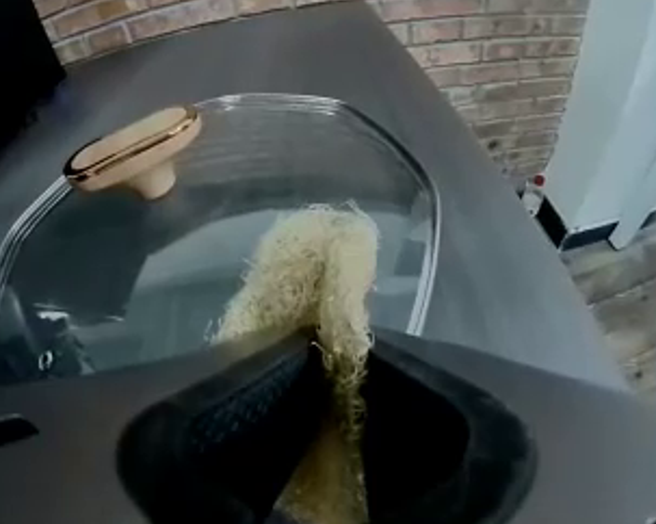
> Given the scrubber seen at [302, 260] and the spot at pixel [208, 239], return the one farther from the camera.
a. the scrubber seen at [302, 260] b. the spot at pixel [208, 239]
b
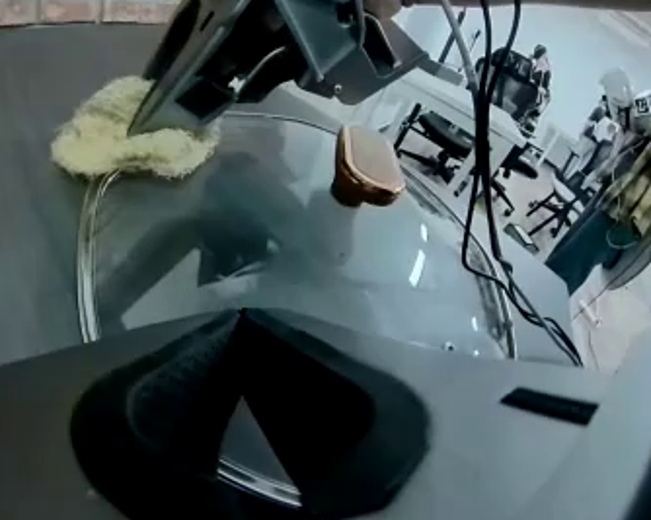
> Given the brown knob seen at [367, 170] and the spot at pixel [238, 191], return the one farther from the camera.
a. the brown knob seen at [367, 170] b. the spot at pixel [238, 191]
b
